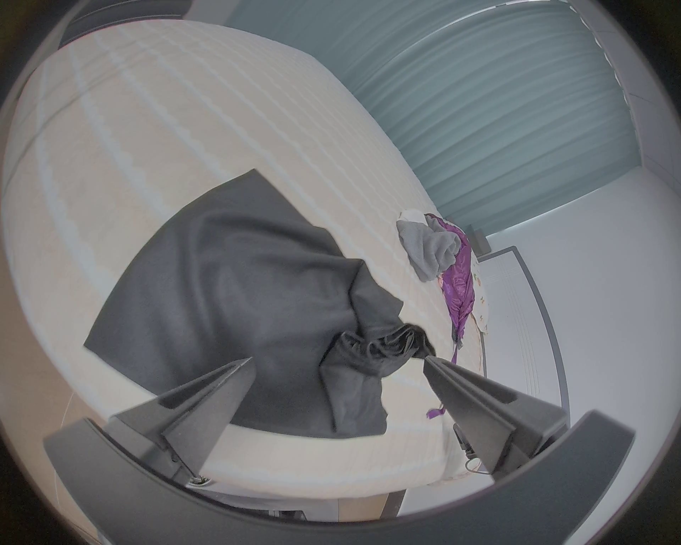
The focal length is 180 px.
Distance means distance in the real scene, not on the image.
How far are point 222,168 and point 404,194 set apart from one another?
2.043 feet

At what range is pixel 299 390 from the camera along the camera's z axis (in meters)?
0.14

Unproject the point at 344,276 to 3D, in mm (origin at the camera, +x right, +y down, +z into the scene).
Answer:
(6, 5, 219)

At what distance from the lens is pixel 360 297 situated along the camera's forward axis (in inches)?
8.49

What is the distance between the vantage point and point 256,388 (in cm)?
11.7

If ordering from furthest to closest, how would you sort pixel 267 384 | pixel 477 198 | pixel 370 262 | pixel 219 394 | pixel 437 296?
1. pixel 477 198
2. pixel 437 296
3. pixel 370 262
4. pixel 267 384
5. pixel 219 394

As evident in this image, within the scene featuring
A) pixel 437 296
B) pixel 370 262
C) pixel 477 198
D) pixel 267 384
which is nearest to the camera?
pixel 267 384

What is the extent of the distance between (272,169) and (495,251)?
176.3cm

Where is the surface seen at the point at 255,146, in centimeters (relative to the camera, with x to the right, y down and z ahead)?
(-11.4, -17.2, 20.6)

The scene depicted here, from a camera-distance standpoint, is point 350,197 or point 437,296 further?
point 437,296

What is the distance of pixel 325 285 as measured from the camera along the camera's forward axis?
19.1 cm

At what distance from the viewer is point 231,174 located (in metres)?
0.17

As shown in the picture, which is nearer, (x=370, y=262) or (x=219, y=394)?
(x=219, y=394)

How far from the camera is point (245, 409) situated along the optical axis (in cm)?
10.7

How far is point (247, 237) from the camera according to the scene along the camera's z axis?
14.8cm

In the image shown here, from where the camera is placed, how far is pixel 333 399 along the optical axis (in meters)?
0.15

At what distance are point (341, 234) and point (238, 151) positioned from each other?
180 millimetres

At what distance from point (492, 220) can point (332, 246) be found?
1900 mm

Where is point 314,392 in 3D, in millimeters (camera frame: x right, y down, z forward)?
(-23, 108, 147)

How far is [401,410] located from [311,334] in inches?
8.63

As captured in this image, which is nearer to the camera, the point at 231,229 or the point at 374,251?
the point at 231,229

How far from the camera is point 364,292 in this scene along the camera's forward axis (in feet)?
0.72

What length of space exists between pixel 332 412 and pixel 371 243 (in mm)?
264
